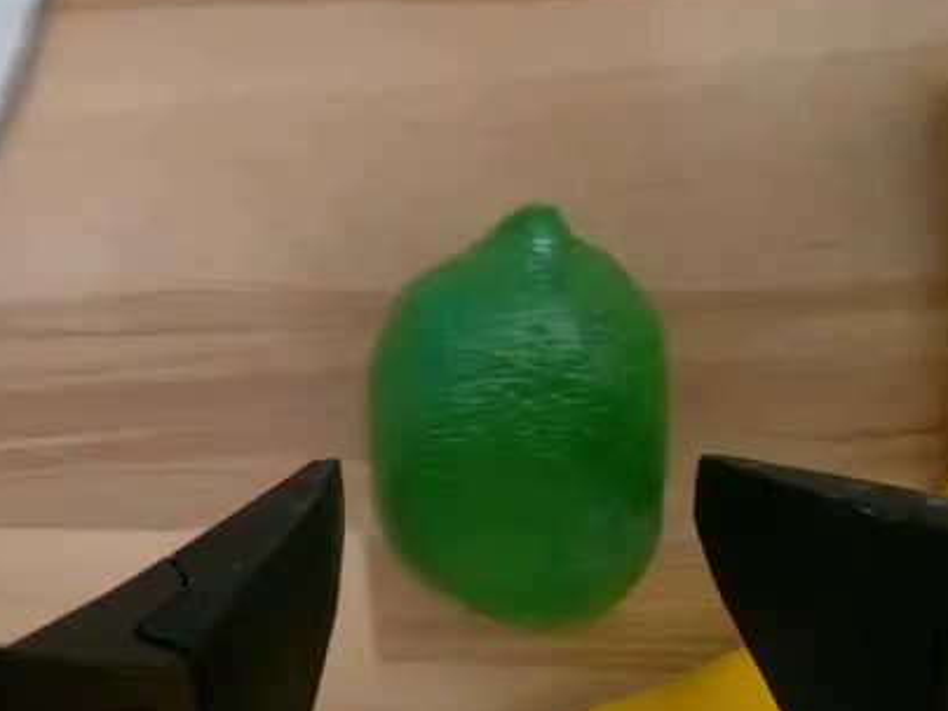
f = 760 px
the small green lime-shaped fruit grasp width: 4.7 centimeters
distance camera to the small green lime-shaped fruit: 11.4 centimeters
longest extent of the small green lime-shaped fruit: 6.7 centimeters
